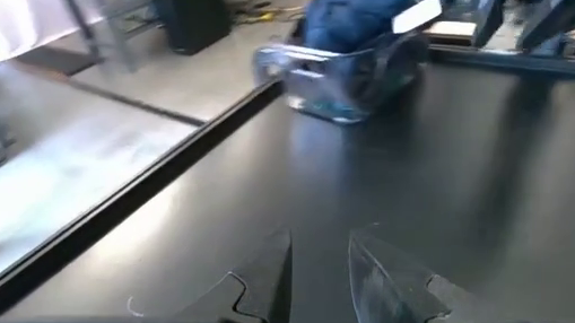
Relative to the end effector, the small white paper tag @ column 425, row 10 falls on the right.
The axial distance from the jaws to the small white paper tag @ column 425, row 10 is 41 centimeters.
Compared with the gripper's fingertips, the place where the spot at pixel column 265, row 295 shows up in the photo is lower.
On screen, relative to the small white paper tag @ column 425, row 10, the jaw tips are lower.
